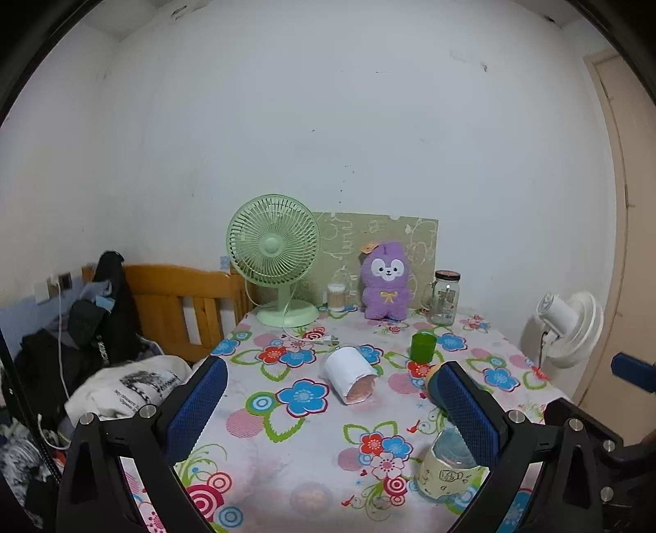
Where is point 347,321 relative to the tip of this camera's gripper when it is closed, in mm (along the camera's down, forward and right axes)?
(62, 551, 46)

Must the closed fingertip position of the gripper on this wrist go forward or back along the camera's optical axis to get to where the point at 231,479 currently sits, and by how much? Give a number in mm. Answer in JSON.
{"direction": "forward", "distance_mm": 81}

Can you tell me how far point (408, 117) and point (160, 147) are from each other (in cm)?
88.9

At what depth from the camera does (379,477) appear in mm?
228

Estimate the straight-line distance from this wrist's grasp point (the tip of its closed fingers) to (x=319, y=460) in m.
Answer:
0.219

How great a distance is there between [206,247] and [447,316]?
0.784 m

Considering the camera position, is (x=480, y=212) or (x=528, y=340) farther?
(x=528, y=340)

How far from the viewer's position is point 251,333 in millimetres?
592

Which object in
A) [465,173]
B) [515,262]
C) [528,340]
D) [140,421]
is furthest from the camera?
[528,340]

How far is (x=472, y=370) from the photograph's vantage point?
1.409ft

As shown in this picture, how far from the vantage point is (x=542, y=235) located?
2.248ft

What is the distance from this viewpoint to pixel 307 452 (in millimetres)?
269

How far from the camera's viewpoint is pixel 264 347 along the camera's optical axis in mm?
534

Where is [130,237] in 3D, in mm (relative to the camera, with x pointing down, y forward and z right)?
(-199, 780, -821)

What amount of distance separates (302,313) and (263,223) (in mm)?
267

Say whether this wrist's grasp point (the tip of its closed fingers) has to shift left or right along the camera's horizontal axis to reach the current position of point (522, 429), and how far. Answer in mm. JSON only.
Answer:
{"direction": "right", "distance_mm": 64}

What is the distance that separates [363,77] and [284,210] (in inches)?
21.50

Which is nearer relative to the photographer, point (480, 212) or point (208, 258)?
point (480, 212)

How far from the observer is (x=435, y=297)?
64.8 cm

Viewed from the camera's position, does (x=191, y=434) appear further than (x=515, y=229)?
No

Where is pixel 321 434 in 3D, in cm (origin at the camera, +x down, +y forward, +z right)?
(20.1, 30.1, -1.2)

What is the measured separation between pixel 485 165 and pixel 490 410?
0.858 m

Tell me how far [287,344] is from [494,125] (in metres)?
0.959

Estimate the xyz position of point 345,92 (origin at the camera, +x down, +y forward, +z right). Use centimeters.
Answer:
(-61.0, 61.9, 4.7)

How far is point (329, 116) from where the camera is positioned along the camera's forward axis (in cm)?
64.7

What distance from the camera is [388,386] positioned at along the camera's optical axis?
406 mm

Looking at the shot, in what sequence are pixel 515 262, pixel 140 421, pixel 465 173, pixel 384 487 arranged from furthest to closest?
pixel 515 262 > pixel 465 173 > pixel 384 487 > pixel 140 421
